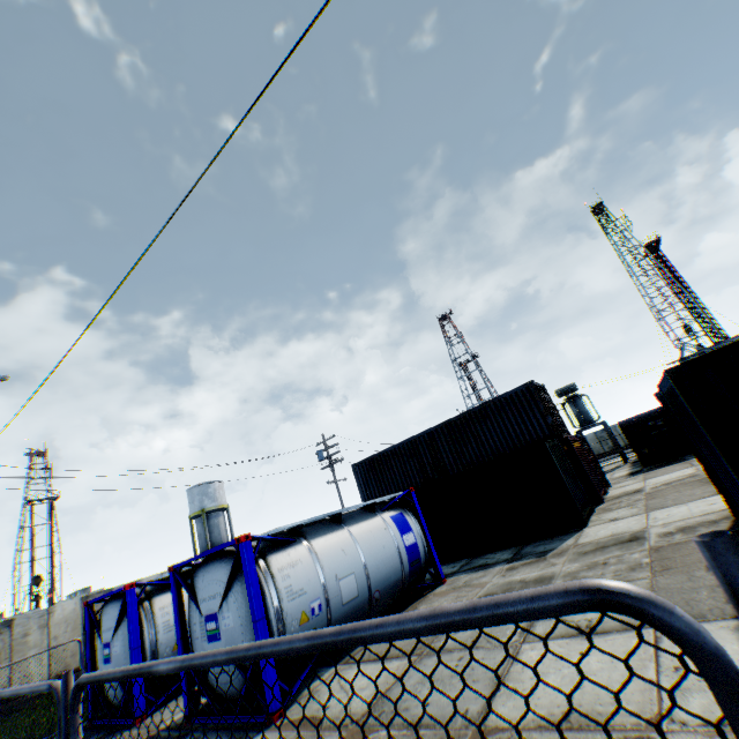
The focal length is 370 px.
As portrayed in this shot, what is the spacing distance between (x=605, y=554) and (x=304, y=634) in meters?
9.99

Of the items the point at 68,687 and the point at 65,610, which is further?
the point at 65,610

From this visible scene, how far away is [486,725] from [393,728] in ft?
4.41

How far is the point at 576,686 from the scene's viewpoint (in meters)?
0.89

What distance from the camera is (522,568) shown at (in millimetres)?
10094

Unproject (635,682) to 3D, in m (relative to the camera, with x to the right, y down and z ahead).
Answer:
(2.91, 3.42, 4.04)

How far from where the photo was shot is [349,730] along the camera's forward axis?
5141 mm

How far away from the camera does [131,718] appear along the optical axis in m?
8.89

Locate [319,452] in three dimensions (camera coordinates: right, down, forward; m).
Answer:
(-3.93, 6.46, 28.91)

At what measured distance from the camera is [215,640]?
24.2 ft

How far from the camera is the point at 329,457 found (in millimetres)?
28953

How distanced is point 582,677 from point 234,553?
822 cm

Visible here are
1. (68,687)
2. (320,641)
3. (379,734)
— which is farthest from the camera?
(379,734)

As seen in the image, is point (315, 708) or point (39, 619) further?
point (39, 619)

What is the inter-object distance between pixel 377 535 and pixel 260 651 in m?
9.65

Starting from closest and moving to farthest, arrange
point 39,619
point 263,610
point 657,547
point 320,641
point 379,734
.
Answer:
point 320,641 < point 379,734 < point 263,610 < point 657,547 < point 39,619

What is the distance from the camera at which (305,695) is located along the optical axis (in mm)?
6844

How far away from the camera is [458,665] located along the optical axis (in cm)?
587

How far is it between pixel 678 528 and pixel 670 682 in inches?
256

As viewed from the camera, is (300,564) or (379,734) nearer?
(379,734)

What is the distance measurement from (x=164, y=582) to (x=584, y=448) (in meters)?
19.4

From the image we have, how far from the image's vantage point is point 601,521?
40.7ft

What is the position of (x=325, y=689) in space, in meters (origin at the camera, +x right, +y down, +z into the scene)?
(-0.82, 5.88, 6.79)
